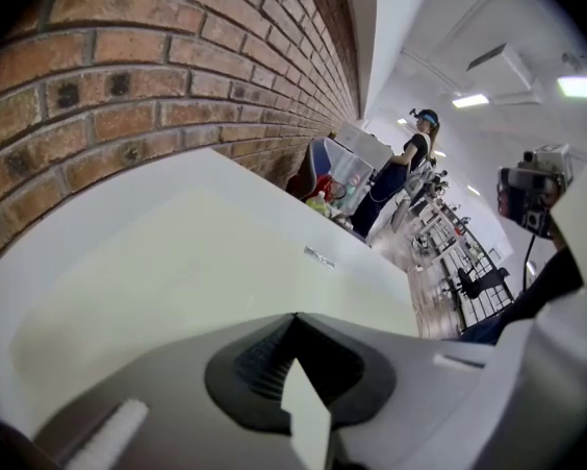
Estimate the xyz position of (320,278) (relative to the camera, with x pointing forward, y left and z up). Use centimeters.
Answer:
(22.8, -4.0, -6.6)

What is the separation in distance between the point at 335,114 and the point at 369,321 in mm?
1745

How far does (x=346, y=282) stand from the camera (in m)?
0.245

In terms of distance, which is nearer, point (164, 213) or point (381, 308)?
point (164, 213)

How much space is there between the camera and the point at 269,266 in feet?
0.680

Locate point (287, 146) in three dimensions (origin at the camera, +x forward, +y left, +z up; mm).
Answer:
(829, 31, 507)

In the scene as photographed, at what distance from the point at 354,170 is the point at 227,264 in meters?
1.609

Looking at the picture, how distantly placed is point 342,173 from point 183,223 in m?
1.616

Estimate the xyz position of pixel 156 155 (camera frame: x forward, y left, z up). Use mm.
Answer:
(233, 273, 162)

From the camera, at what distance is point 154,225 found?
6.65 inches

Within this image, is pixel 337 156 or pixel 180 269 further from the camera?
pixel 337 156

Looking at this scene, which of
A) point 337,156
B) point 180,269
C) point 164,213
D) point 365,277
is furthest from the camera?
point 337,156

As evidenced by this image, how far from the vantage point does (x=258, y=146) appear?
0.573 meters

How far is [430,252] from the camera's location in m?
2.684

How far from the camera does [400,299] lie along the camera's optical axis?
27.8 cm

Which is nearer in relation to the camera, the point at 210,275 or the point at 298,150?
the point at 210,275

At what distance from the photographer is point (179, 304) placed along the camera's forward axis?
0.429 feet

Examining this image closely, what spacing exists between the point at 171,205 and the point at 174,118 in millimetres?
192

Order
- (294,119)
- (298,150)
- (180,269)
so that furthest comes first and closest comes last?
1. (298,150)
2. (294,119)
3. (180,269)

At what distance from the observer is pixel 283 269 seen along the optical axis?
214mm

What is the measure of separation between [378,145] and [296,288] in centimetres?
161.8

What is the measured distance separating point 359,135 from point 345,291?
1.639m

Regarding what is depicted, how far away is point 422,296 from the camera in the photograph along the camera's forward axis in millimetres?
1720
